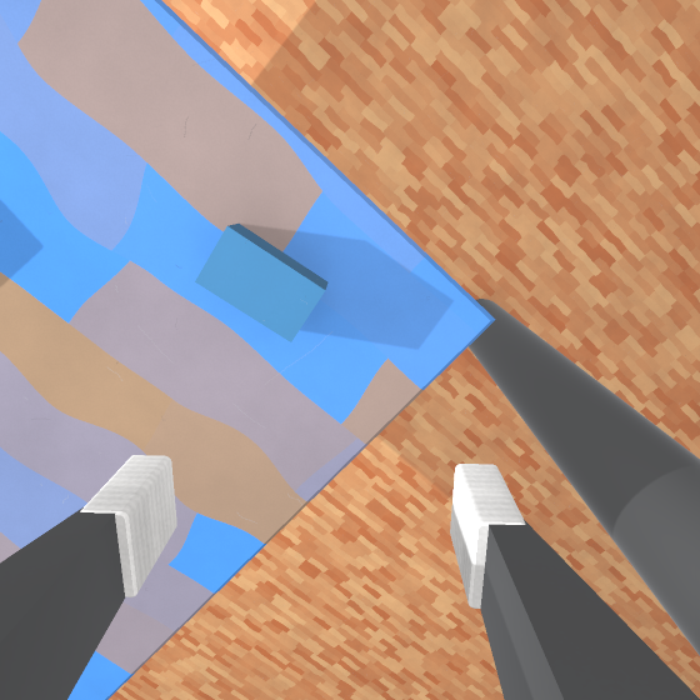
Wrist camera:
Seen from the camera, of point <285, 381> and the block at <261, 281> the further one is point <285, 381>.
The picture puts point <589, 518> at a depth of 1.088 m.
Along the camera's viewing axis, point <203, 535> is 0.273 m out.
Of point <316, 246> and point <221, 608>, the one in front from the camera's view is point <316, 246>.
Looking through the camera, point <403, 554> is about 1.119 m away.
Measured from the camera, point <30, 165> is 0.220 m away.
